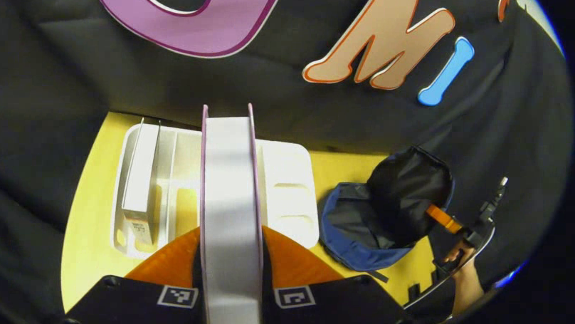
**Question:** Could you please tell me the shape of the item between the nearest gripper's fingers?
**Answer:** Long, narrow and rectangular

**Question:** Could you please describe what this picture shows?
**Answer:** A gripper with orange fingers holds a long white item with purple edges above a yellow table, where there is a white slotted holder and an open dark bag, with a black backdrop behind.

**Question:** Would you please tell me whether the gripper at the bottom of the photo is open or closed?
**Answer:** Closed around an item

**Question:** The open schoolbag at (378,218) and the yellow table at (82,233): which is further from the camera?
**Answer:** open schoolbag

